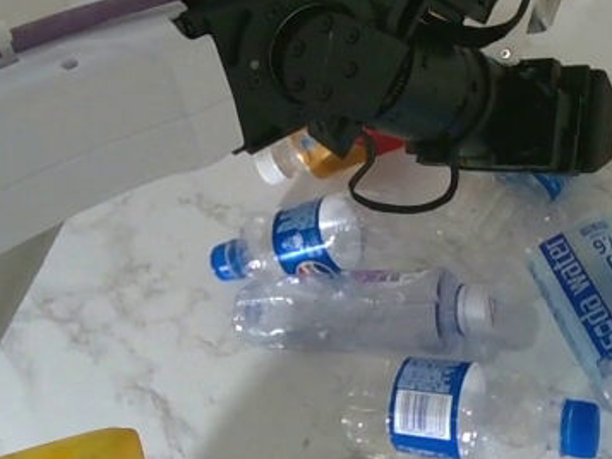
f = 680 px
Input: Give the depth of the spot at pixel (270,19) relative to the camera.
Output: 9.4 inches
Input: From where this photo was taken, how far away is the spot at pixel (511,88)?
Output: 13.7 inches
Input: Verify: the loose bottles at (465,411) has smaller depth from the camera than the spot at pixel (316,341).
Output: Yes
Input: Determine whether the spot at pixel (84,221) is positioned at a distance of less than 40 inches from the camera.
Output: Yes
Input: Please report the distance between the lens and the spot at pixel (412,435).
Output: 14.8 inches
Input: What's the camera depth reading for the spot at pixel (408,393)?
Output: 15.2 inches
